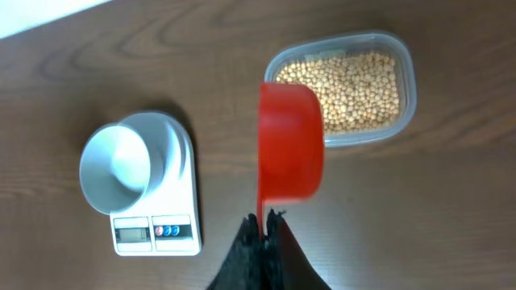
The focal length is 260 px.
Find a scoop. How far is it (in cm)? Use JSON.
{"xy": [291, 137], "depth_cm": 9.8}
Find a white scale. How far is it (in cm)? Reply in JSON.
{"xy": [155, 228], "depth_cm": 39.7}
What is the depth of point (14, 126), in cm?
53.4
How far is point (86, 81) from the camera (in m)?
0.490
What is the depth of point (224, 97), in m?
0.404
